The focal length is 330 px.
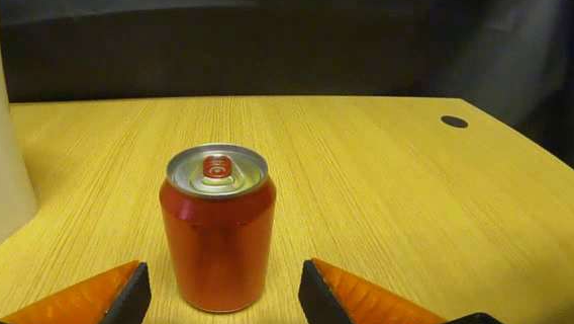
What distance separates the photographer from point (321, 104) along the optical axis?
21.15 inches

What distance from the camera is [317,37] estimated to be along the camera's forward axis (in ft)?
1.648

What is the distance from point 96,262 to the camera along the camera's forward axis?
0.704ft

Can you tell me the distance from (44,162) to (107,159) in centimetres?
8.7

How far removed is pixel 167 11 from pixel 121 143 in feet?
0.809

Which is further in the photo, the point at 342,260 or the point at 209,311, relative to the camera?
the point at 342,260

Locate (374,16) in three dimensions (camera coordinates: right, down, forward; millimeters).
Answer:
(158, -272, 484)

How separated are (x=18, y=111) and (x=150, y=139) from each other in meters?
0.303

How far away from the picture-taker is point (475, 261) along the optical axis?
0.803ft

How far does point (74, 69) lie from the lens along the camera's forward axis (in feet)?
1.436

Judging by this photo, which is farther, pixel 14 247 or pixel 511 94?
pixel 511 94

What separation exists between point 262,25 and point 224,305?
0.459 meters

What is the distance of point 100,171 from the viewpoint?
0.322 m

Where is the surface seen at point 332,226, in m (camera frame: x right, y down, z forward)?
(0.042, 0.065, 0.282)

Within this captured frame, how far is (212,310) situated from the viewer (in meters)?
0.189

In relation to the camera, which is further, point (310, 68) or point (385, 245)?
point (310, 68)

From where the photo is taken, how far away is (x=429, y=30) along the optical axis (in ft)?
1.721
